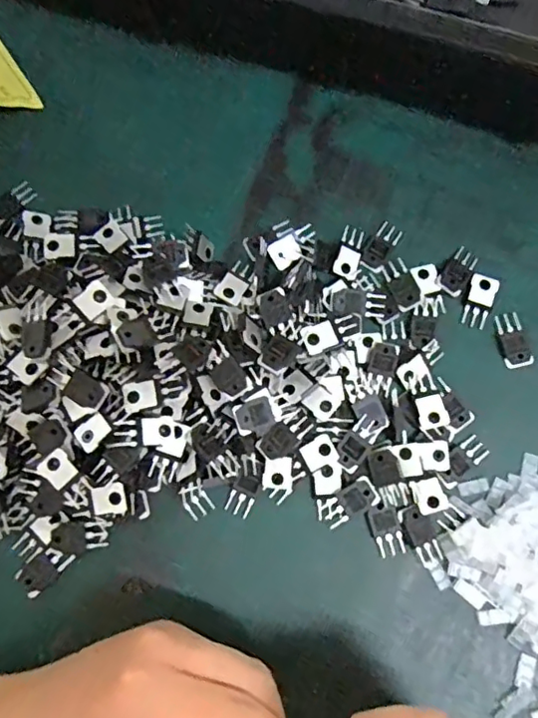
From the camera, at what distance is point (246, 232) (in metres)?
0.35

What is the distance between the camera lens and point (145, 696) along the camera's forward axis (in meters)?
0.21

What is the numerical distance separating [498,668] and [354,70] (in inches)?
13.97

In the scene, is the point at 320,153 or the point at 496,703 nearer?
the point at 496,703

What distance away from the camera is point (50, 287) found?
303 millimetres

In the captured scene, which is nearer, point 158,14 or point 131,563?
point 131,563

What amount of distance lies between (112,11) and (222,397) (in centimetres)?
27.8

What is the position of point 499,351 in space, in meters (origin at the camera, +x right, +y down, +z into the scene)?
(0.132, -0.004, 0.324)

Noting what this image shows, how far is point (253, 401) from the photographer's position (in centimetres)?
29.6

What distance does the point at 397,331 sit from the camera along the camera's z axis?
12.81 inches

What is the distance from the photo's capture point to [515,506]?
0.970ft

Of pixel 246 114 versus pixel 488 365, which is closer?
pixel 488 365

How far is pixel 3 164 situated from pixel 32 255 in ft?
0.24

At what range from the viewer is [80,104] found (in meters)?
0.37

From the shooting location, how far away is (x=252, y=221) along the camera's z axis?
0.35 meters

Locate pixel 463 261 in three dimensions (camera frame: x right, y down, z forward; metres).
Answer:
(0.115, -0.058, 0.336)

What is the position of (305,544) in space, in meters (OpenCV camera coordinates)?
(0.019, 0.098, 0.299)

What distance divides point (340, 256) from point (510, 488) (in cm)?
15.8

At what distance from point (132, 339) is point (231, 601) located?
144mm

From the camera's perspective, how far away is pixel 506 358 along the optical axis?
0.32 metres

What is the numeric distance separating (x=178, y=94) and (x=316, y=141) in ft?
0.32
